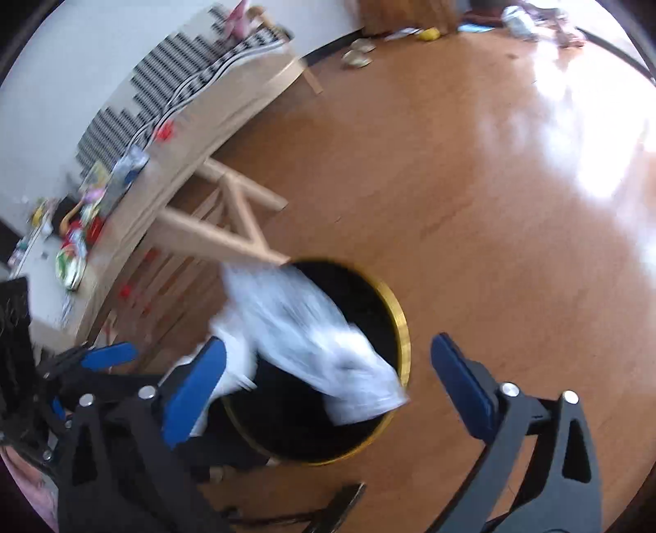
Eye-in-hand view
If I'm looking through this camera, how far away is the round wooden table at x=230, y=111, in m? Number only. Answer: 0.198
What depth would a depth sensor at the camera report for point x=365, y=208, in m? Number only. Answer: 0.663
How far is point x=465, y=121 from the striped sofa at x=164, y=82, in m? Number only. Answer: 1.683
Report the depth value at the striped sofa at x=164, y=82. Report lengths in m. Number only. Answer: 0.991
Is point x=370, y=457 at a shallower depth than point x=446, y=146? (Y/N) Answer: Y.
